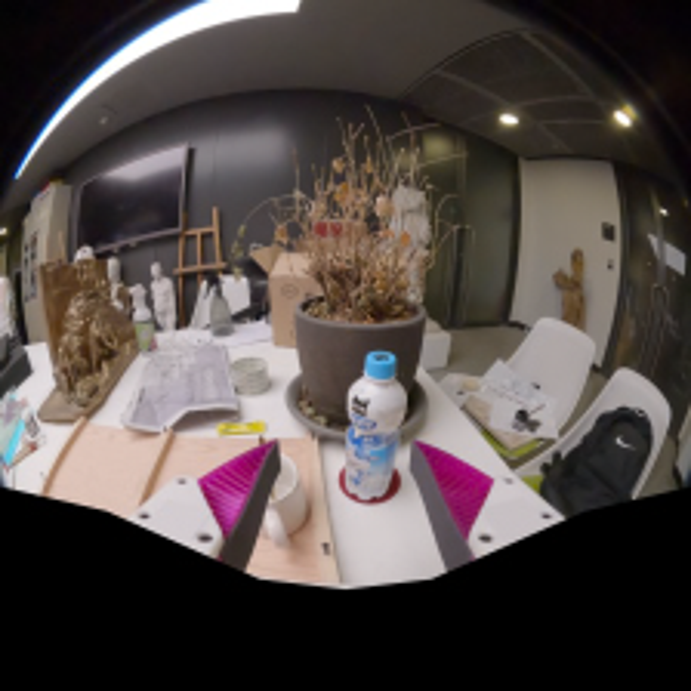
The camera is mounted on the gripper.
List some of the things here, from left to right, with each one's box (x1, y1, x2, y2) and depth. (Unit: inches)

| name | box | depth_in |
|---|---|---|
| white plastic bottle | [130, 284, 157, 355] | 25.5 |
| wooden easel | [173, 207, 228, 327] | 83.5 |
| white mug | [262, 453, 308, 549] | 9.8 |
| cardboard box | [268, 253, 321, 349] | 28.2 |
| white plastic bottle | [346, 352, 407, 500] | 10.2 |
| white chair | [506, 318, 595, 429] | 36.5 |

